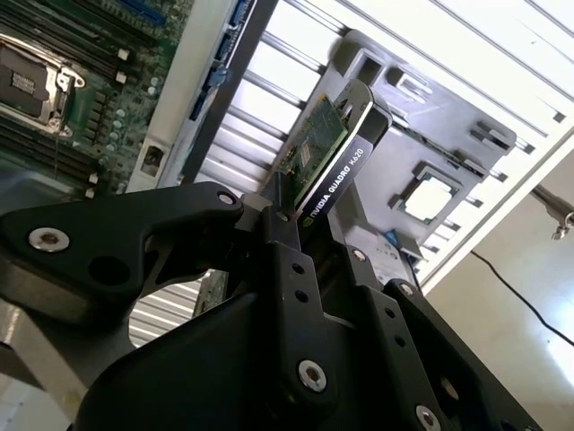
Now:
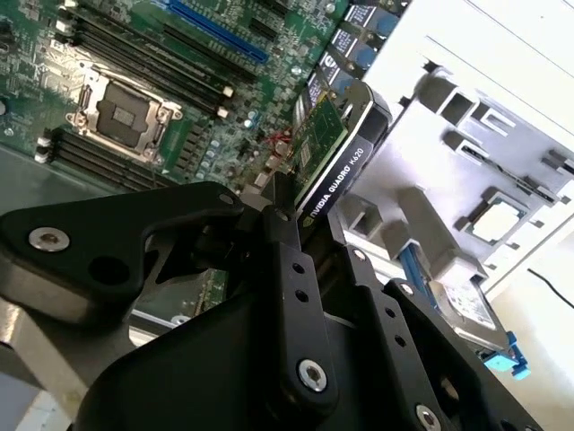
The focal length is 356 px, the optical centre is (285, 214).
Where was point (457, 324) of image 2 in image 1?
hidden
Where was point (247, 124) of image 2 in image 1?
[151, 91]
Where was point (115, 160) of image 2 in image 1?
[21, 131]
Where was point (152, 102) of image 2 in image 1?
[49, 68]
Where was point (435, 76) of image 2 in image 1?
[349, 41]
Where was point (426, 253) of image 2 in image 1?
hidden
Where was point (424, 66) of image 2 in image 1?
[339, 31]
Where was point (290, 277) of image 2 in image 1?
on the gripper
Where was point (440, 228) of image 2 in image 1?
[350, 199]
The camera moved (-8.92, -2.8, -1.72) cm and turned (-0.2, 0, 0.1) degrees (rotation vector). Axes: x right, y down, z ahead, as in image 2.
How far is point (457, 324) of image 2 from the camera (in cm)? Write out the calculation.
Same point in image 1: hidden, so can't triangulate
Depth ≈ 32.9 cm
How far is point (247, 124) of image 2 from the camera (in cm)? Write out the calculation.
Same point in image 1: (151, 91)
Lens distortion: small
Without the rotation = (151, 91) rotated by (0.2, 0, -0.1) degrees = (151, 90)
Shift in x = 151 − 247 = -96 px
Pixels from centre = 151 − 285 = -134 px
Depth = (focal length × move right − pixels from centre × move ahead) / shift = (356 × (-8.92) − (-134) × (-1.72)) / (-96) = (-3175.52 − 230.48) / (-96) = -3406 / (-96) = 35.5 cm
